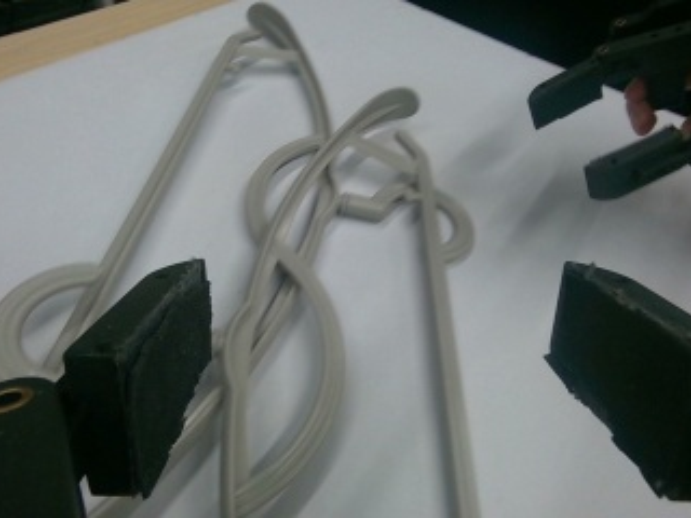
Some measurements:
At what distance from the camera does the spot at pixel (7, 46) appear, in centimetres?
Roughly 38.6 centimetres from the viewpoint.

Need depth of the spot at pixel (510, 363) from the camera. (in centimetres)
Estimated at 23.3 centimetres.

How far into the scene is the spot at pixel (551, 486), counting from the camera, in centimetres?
Depth: 19.7 centimetres.

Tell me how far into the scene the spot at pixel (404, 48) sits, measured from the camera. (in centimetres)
It's roughly 43.3 centimetres from the lens.

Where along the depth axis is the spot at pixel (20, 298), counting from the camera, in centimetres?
The camera is 21.3 centimetres from the spot at pixel (20, 298).

